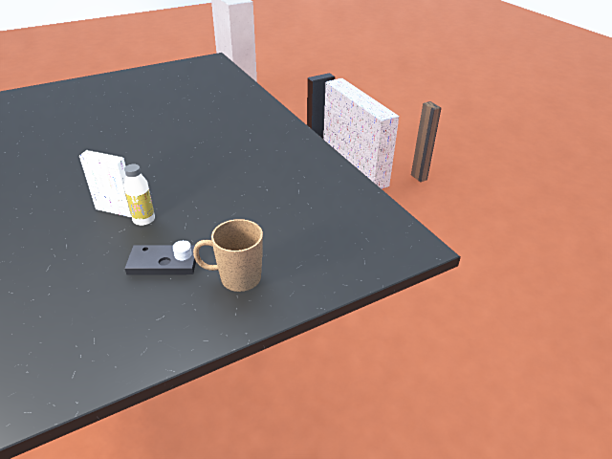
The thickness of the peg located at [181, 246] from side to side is 3.3 cm.
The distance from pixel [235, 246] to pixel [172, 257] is 12.7 cm.
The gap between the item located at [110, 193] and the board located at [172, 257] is 12.0 cm.
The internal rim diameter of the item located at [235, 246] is 8.4 cm.
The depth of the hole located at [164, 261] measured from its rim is 0.7 cm.
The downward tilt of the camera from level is 39 deg.
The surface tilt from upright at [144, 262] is 90 deg.
